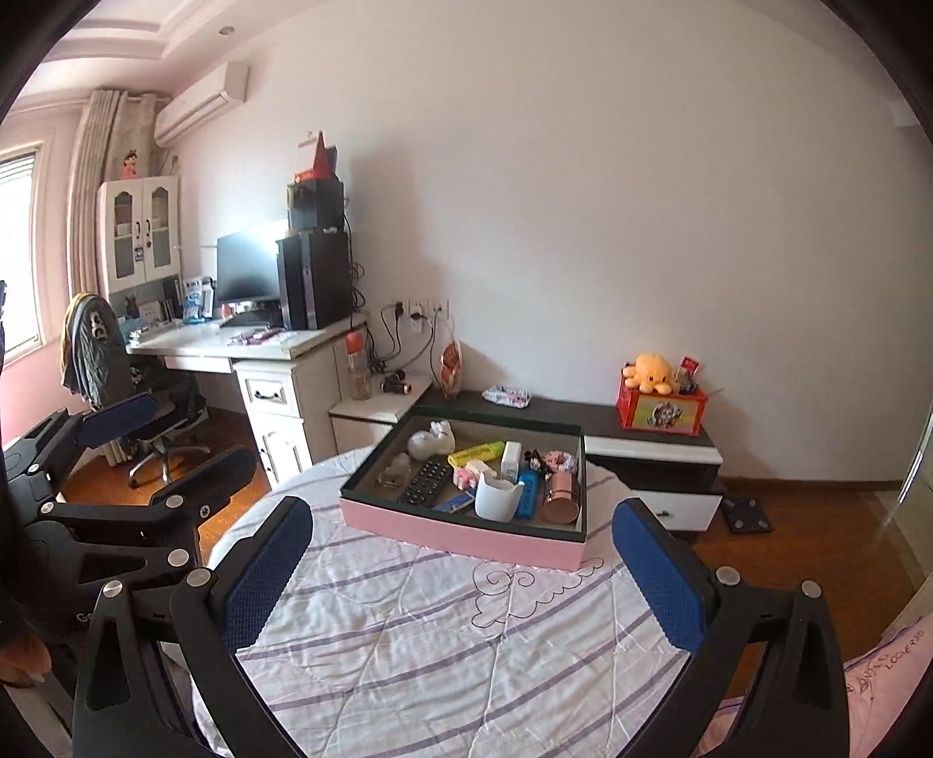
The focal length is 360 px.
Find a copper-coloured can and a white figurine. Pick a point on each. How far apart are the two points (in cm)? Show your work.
Copper-coloured can: pixel (561, 497), depth ≈ 39.8 cm
White figurine: pixel (431, 441), depth ≈ 52.2 cm
Gap across the image ≈ 16.8 cm
Depth gap = 52.2 - 39.8 = 12.4 cm
Distance = sqrt(gap across the image^2 + depth gap^2) = sqrt(16.8^2 + 12.4^2) = 20.9 cm
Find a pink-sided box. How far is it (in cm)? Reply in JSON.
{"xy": [460, 534], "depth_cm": 36.6}
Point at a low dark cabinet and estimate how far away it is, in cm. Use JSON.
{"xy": [612, 420], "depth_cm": 129.3}
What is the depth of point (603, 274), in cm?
123.7
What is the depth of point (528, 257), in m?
1.289
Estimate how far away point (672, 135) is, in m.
0.926
